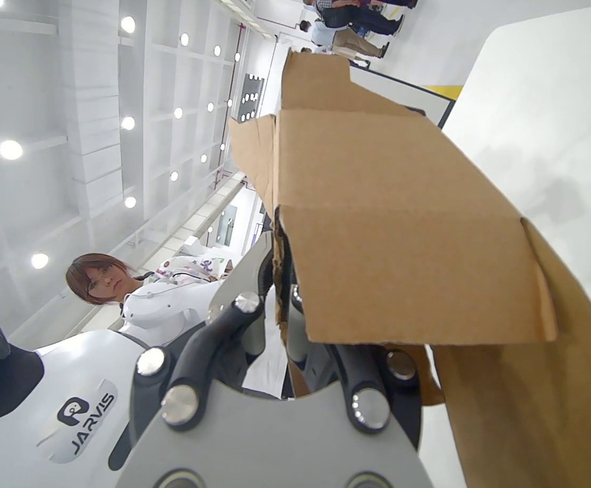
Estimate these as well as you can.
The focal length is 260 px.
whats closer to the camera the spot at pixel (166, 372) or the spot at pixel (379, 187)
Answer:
the spot at pixel (166, 372)
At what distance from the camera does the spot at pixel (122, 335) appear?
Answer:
42.5 cm
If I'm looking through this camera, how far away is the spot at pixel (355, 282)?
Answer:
6.8 cm
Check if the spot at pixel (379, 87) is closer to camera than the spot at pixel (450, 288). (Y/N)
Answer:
N
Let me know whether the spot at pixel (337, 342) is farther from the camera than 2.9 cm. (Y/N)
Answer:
Y
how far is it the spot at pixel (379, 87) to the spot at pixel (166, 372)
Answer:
158.2 cm
